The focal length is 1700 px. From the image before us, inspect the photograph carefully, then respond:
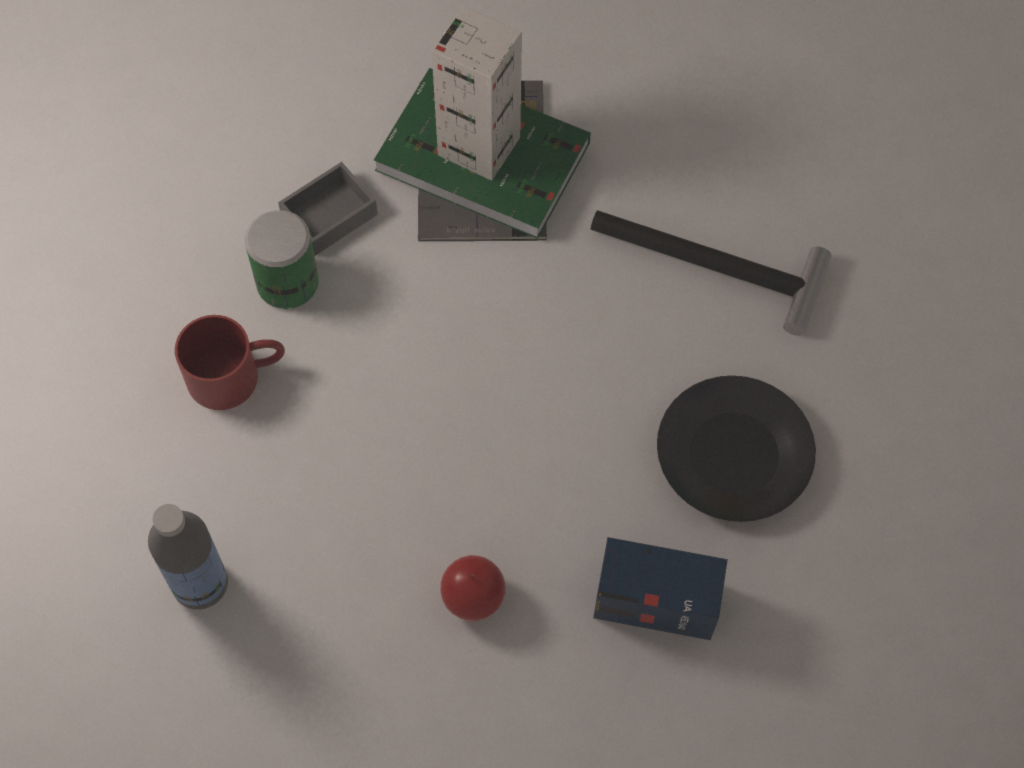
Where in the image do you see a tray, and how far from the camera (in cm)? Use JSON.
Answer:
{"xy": [331, 206], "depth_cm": 206.3}

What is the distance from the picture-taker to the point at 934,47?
217.3cm

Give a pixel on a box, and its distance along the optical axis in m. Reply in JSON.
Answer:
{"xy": [660, 588], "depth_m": 1.777}

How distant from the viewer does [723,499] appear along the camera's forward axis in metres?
1.897

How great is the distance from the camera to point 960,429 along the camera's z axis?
1.945m

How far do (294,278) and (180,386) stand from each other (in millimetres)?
183

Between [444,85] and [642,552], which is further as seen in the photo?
[444,85]

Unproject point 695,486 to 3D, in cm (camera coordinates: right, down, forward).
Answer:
(20.6, 11.5, 190.2)

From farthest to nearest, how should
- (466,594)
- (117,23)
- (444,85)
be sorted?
(117,23), (444,85), (466,594)

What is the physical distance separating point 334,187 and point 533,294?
283mm

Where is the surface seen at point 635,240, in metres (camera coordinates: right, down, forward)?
(0.147, -0.171, 2.028)

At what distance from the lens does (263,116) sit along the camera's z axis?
2.122 meters

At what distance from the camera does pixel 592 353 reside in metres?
1.983

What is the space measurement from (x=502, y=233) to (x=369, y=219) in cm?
16.3

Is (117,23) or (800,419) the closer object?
(800,419)

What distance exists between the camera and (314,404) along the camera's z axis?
195.3 cm

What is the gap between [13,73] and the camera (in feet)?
7.044

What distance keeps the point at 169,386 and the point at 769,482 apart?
27.38 inches

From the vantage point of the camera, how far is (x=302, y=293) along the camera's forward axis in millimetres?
1981
